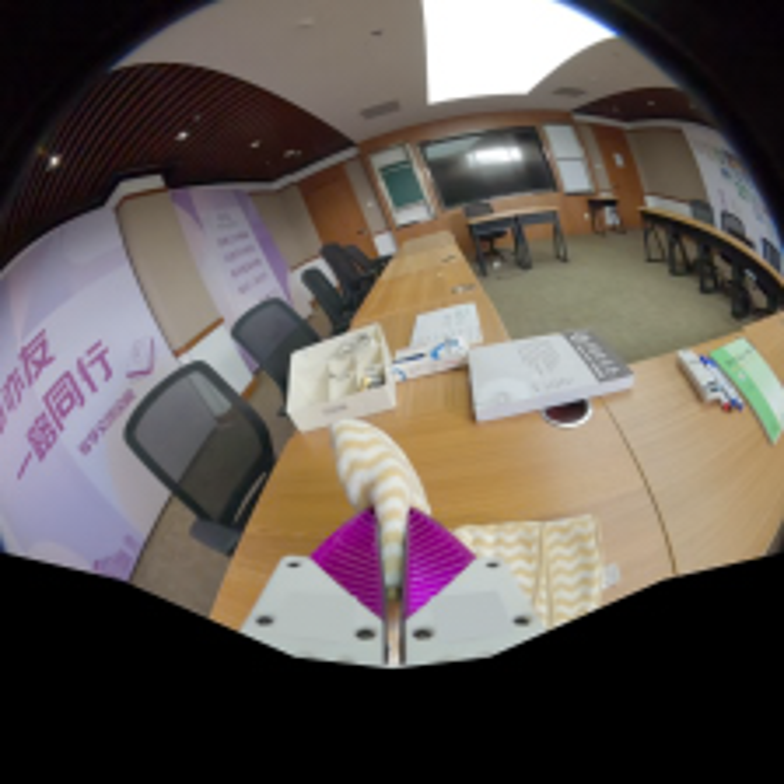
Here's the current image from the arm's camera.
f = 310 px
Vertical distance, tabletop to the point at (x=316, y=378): 6 cm.
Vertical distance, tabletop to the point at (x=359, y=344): 10 cm.
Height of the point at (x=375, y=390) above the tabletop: 5 cm.
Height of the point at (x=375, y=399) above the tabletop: 3 cm.
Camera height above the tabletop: 33 cm.
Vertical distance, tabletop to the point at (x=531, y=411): 0 cm.
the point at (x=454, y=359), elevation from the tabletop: 2 cm.
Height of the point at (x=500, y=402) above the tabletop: 3 cm.
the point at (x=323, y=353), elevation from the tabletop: 10 cm.
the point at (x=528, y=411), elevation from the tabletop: 0 cm.
